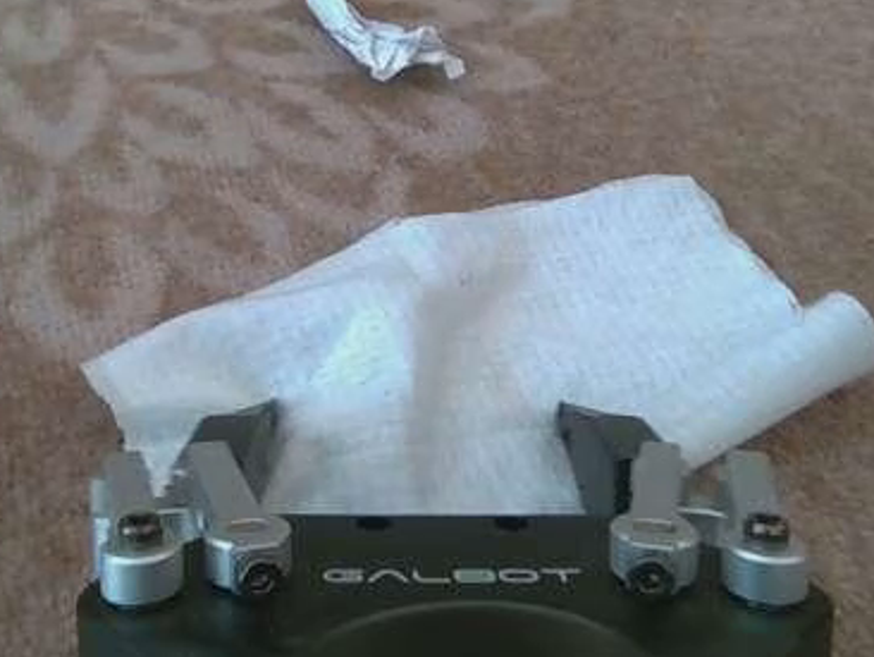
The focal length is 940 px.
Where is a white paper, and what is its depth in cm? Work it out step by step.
Position in the image: (419, 357)
Edges: (124, 430), (853, 300)
Size in the image = √((853 - 124)² + (430 - 300)²) = 741 px
Real size ≈ 18.1 cm
Distance = focal length × real size / size in the image = 940 × 18.1 / 741 = 23.0 cm
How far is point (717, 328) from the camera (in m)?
0.236
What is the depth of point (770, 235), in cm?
27.4
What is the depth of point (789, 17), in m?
0.374
